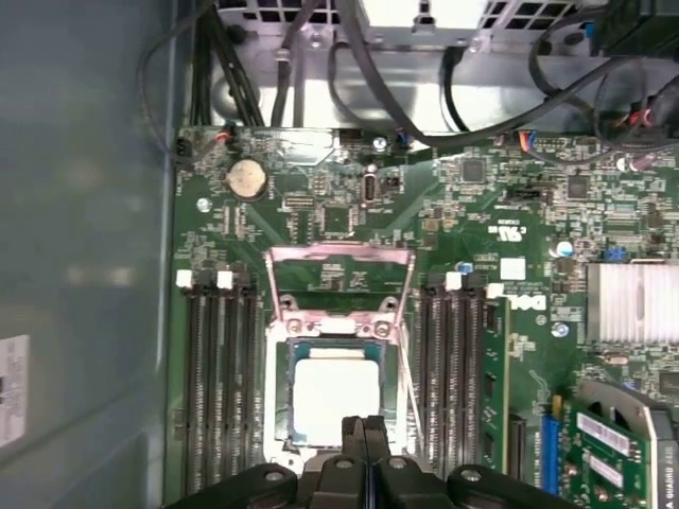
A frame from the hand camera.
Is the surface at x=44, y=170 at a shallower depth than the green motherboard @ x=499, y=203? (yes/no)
yes
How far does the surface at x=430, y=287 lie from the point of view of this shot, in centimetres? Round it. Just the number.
22
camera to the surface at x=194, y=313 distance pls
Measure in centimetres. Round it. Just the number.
22
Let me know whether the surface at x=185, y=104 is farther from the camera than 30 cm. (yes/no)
no
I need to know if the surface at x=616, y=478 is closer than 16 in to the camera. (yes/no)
yes
